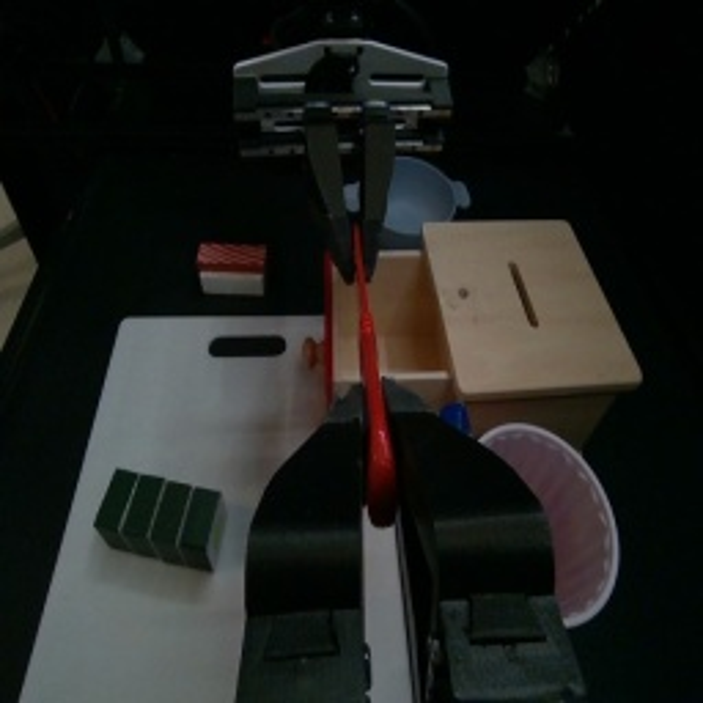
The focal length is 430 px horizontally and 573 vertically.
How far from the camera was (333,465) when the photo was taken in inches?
3.47

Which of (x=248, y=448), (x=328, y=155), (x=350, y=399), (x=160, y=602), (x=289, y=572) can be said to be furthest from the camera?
(x=248, y=448)

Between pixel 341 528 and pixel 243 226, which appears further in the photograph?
pixel 243 226

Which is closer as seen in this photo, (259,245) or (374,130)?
(374,130)

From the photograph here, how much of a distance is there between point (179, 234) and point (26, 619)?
331 millimetres

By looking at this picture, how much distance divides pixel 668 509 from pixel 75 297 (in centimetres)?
61.9

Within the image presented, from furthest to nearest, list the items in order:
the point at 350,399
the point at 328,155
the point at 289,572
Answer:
the point at 328,155
the point at 350,399
the point at 289,572

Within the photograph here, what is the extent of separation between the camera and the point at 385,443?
0.338 feet

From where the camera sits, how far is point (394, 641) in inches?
12.76

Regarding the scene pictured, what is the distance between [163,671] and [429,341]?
1.054 ft

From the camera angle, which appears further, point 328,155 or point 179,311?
point 179,311

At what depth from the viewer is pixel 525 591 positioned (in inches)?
2.79

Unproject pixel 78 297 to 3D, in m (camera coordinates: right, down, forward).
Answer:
(-0.300, -0.044, 0.462)

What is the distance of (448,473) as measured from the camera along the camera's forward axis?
0.273 ft

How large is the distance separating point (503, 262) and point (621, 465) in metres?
0.191

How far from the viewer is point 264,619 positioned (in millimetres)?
70

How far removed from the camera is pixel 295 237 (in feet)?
1.748

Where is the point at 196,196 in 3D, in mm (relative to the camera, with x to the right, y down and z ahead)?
(-207, -153, 559)

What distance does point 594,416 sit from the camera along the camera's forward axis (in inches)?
14.36

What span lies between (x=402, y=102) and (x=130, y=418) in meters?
0.314

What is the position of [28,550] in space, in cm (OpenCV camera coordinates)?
(-25.5, 11.6, 33.2)

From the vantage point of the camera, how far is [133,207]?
1.770 ft
